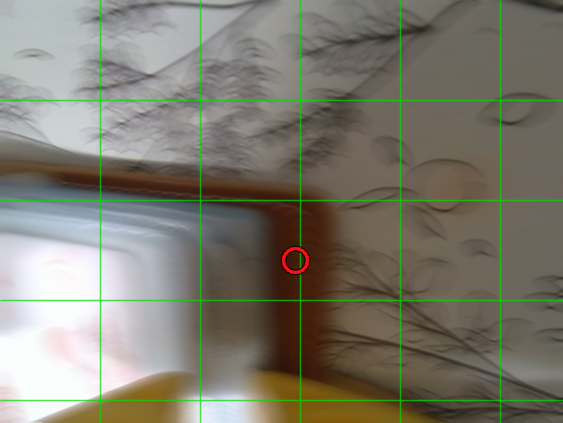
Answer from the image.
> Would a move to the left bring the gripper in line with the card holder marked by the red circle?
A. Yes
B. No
B. No
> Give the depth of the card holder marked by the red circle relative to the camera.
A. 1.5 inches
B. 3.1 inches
B. 3.1 inches
